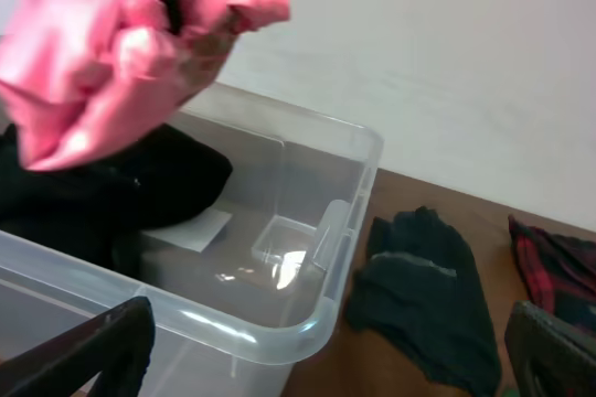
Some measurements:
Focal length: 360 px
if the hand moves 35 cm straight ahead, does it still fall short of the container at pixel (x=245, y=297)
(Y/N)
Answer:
N.
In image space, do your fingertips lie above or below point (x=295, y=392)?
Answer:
Above.
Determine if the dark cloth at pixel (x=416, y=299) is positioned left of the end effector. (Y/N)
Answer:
N.
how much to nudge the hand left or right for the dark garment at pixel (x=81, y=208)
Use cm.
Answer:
19.2 left
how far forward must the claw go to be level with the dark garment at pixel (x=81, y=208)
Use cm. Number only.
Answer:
17.2
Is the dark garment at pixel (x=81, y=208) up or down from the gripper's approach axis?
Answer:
down
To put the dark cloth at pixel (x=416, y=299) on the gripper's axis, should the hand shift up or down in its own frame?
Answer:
down
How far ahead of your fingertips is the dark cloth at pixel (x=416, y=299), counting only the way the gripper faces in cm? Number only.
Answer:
17.6
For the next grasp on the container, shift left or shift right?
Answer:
left
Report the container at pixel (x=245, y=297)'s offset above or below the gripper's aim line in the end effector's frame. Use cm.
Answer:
13.4 down
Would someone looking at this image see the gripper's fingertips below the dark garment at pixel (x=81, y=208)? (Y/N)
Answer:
Y.
